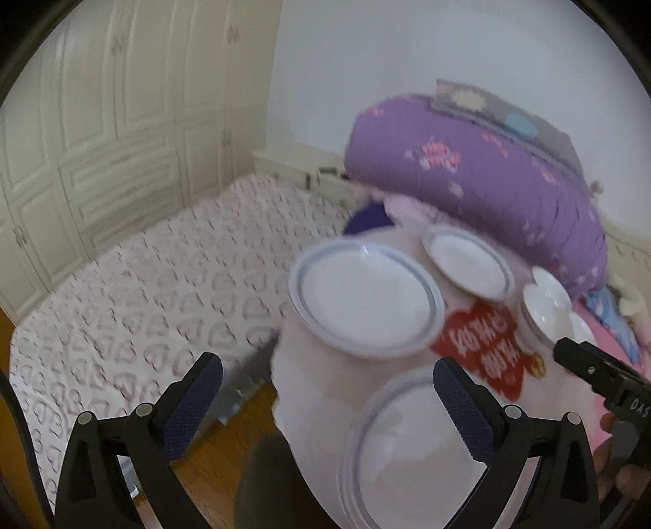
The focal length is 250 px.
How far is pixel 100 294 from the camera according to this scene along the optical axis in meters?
0.728

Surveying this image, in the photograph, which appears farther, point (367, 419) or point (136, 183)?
point (136, 183)

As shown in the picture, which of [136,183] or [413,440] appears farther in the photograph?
[136,183]

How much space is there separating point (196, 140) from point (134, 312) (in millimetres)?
1328

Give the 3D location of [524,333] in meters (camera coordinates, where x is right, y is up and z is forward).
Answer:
(0.319, -0.081, 0.322)

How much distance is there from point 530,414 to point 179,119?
1.986 meters

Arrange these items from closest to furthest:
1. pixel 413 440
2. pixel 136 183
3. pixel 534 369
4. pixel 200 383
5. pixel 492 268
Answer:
pixel 200 383, pixel 413 440, pixel 534 369, pixel 492 268, pixel 136 183

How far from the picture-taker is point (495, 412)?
6.6 centimetres

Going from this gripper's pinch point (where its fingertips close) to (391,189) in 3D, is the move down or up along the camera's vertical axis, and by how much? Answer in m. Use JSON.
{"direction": "up", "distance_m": 0.280}

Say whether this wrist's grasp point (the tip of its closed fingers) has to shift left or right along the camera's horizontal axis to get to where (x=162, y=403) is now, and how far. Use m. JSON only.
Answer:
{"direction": "left", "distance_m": 0.053}

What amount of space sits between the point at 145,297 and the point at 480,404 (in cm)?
97.8

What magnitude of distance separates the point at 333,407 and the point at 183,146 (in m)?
1.816

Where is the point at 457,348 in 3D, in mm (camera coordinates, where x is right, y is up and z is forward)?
(179, -89, 313)

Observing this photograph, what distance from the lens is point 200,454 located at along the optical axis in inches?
29.99

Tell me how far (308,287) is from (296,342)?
0.286ft

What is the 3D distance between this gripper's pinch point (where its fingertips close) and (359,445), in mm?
132

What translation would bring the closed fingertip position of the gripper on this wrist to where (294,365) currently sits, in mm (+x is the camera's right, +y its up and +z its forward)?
(-32, -53, 137)

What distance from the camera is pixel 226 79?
1.340 meters

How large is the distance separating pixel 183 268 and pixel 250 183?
677 millimetres

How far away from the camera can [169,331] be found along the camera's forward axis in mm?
705

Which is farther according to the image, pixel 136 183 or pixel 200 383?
pixel 136 183

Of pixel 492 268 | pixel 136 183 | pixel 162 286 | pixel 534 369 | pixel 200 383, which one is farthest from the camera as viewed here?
pixel 136 183

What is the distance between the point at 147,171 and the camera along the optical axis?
124.6 cm

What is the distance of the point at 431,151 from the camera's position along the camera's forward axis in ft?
1.787

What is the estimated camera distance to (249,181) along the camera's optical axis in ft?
4.457

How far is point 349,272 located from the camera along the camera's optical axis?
1.255ft

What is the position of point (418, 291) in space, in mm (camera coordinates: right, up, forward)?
(142, -13, 379)
